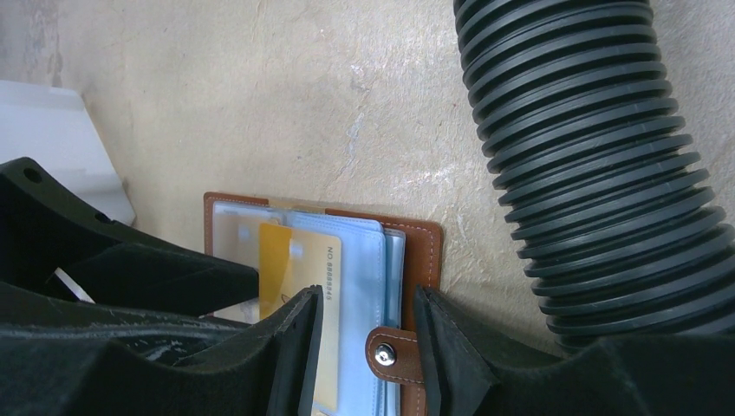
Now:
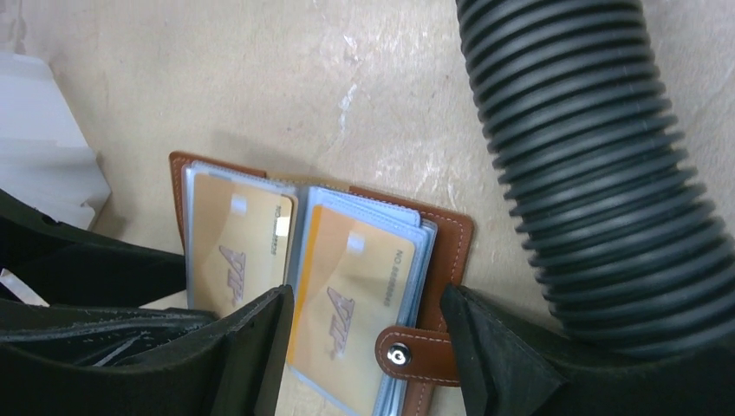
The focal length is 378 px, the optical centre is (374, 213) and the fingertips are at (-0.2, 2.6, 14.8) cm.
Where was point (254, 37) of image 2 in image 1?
[265, 67]
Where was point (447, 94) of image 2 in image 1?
[455, 123]
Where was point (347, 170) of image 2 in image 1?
[356, 199]
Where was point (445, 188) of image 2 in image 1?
[454, 219]
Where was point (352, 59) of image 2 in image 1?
[359, 87]
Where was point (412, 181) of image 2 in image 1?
[421, 211]
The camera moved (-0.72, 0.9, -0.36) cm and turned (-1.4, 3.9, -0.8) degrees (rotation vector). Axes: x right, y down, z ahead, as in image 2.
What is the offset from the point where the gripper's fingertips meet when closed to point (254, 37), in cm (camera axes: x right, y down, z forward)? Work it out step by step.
Same point in image 1: (265, 67)
Lens distortion: small
With the camera's turn undone = (265, 67) rotated by (1.4, -3.9, 0.8) degrees = (237, 51)
Disparity in x = 237 - 254 = -17 px
Pixels from centre = 237 - 374 = -137 px
Depth = (focal length × move right - pixels from centre × move ahead) / disparity = (378 × (-0.72) - (-137) × (-0.36)) / (-17) = (-272.16 - 49.32) / (-17) = -321.48 / (-17) = 18.9 cm
Right of the camera = (x - centre x) × depth / focal length = (254 - 374) × 18.9 / 378 = -6.0 cm
Down from the camera = (y - centre y) × depth / focal length = (37 - 213) × 18.9 / 378 = -8.8 cm
From the fingertips = (right, down, depth) - fingertips = (-6.0, -8.8, 18.9) - (-0.2, 2.6, 14.8) = (-5.8, -11.4, 4.1) cm
Between the fingers? no
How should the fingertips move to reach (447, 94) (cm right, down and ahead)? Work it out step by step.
Same point in image 1: (455, 123)
Lens distortion: small
With the camera's turn undone = (455, 123) rotated by (1.4, -3.9, 0.8) degrees = (430, 115)
Disparity in y = 115 - 94 = 21 px
Pixels from centre = 115 - 213 = -98 px
Depth = (focal length × move down - pixels from centre × move ahead) / disparity = (378 × 0.9 - (-98) × (-0.36)) / 21 = (340.2 - 35.28) / 21 = 304.92 / 21 = 14.5 cm
Right of the camera = (x - centre x) × depth / focal length = (447 - 374) × 14.5 / 378 = 2.8 cm
Down from the camera = (y - centre y) × depth / focal length = (94 - 213) × 14.5 / 378 = -4.6 cm
From the fingertips = (right, down, depth) - fingertips = (2.8, -4.6, 14.5) - (-0.2, 2.6, 14.8) = (3.0, -7.2, -0.3) cm
Between the fingers? no
